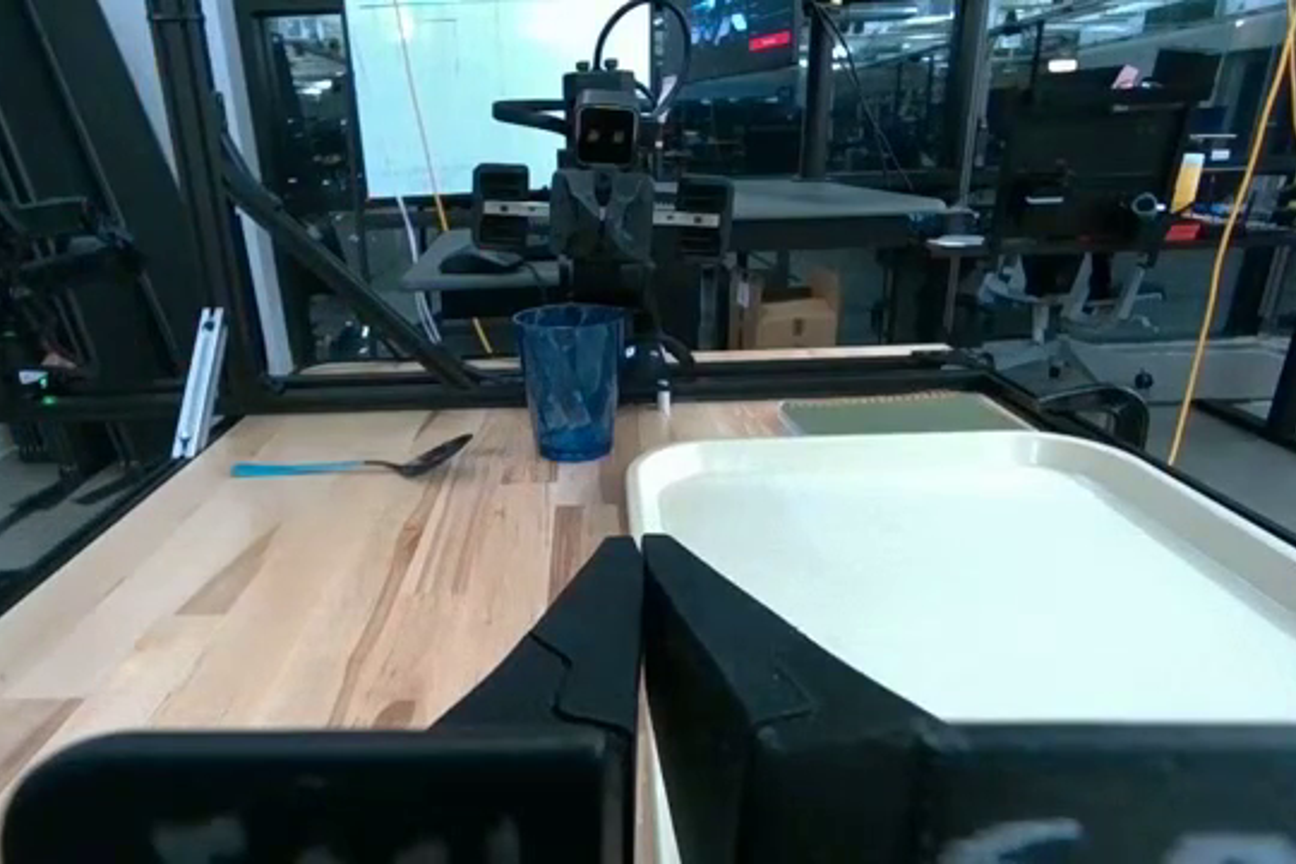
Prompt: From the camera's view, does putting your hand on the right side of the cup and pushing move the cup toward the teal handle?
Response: Yes

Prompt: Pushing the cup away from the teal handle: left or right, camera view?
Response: Right

